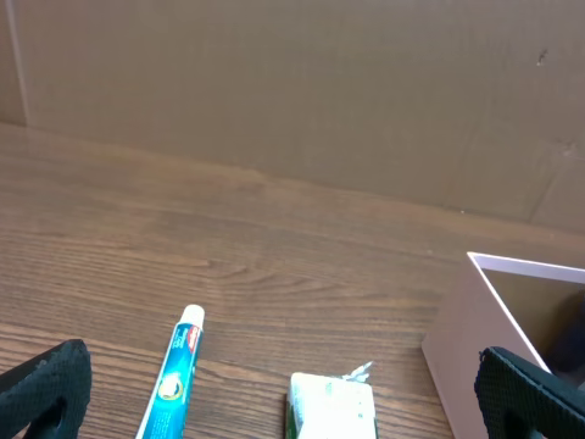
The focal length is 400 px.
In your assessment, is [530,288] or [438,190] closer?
[530,288]

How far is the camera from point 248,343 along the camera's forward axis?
31.9cm

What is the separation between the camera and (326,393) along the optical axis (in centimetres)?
25.8

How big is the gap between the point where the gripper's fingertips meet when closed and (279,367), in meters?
0.224

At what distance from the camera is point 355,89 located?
0.551 metres

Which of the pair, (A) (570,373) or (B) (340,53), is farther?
(B) (340,53)

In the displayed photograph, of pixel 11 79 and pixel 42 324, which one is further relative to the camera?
pixel 11 79

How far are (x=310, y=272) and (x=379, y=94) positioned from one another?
0.936 feet

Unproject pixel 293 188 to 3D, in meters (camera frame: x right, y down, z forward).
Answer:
(0.001, -0.046, 0.588)

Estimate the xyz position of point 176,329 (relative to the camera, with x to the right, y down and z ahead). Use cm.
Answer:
(-8.7, 8.2, 29.2)

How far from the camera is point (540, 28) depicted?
50.1 centimetres

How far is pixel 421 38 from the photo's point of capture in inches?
20.25

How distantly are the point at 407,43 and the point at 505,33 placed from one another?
0.401 ft

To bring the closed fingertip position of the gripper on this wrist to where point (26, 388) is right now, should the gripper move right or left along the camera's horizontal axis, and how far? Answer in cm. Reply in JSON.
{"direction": "left", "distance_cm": 4.6}

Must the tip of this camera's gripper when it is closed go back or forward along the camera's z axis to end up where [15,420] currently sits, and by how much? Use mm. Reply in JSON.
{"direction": "back", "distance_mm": 27}

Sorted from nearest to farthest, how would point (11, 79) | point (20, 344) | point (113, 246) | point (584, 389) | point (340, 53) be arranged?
point (20, 344), point (584, 389), point (113, 246), point (340, 53), point (11, 79)

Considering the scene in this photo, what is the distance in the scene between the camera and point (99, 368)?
272 mm

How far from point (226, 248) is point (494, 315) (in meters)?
0.266

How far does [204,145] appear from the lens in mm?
605

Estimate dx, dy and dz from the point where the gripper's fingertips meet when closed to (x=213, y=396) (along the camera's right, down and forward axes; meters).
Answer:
(-0.052, 0.089, 0.177)

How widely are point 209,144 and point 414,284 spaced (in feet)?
1.190

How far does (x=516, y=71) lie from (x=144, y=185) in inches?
20.25

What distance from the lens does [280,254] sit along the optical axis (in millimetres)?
437

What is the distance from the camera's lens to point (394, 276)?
44.0 centimetres

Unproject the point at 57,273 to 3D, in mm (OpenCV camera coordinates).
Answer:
(-208, 48, 345)

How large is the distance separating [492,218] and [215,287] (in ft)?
1.552

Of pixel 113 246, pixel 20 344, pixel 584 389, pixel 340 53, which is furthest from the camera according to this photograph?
pixel 340 53
